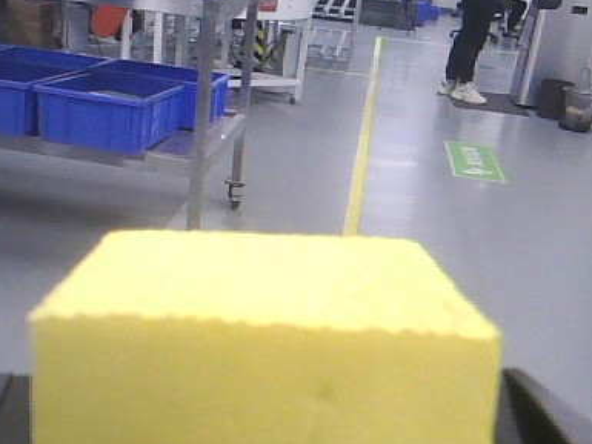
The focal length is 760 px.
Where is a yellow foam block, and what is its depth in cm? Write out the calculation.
Location: (266, 426)
Edges: (31, 420), (494, 420)
Size in the image = 494 - 31 = 463 px
Real size ≈ 4.7 cm
Distance from the camera = focal length * real size / size in the image = 760 * 4.7 / 463 = 7.7 cm
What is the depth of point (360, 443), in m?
0.08
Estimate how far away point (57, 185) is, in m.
3.19
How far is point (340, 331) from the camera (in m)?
0.07
